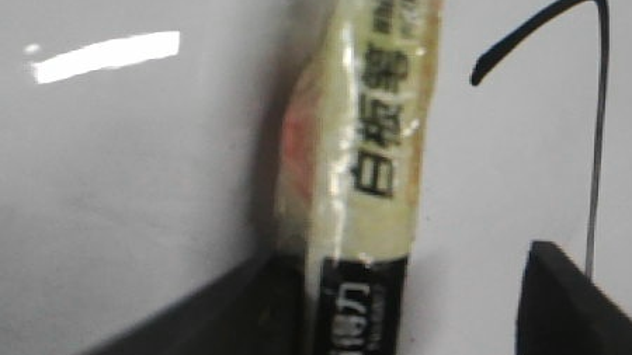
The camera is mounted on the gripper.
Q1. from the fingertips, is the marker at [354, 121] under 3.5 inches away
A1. Yes.

